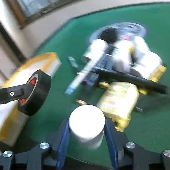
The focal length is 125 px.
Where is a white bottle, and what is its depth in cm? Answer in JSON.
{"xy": [87, 127], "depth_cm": 9.9}
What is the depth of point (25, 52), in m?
1.754
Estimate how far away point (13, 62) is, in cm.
195.4
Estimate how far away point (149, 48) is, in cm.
26.8
